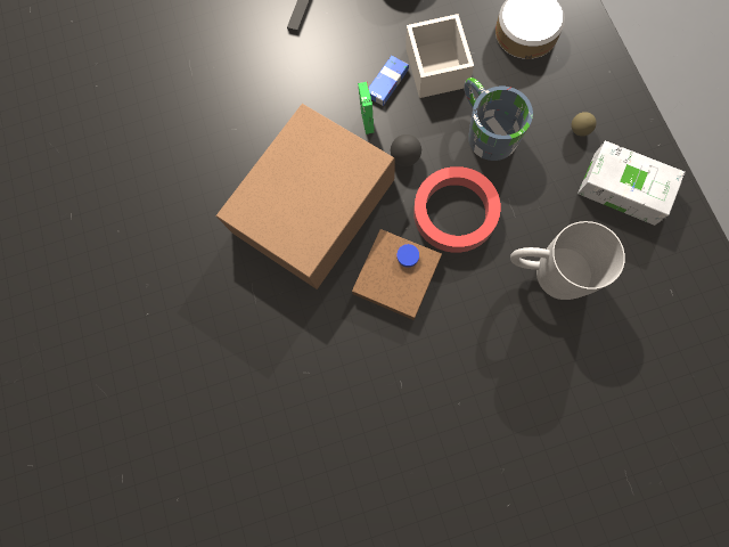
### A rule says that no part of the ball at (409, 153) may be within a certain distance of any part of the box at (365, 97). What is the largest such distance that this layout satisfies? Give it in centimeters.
3

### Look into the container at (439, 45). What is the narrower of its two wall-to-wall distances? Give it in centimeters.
6

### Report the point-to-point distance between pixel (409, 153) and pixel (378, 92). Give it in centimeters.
11

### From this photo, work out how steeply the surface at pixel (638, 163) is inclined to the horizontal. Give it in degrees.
0

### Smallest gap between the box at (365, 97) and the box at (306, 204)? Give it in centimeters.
3

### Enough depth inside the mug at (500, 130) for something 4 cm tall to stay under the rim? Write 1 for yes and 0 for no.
1

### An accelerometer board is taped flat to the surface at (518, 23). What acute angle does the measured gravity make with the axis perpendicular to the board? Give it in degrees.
0

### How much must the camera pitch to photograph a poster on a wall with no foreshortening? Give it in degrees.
76

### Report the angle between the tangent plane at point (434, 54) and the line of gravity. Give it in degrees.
90

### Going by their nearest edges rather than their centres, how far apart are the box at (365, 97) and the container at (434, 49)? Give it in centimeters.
7

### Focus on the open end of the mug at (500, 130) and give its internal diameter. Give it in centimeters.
6

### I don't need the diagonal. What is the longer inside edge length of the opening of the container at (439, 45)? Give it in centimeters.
7

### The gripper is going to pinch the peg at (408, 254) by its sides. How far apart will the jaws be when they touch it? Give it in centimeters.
3

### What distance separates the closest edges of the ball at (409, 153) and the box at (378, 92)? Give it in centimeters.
6

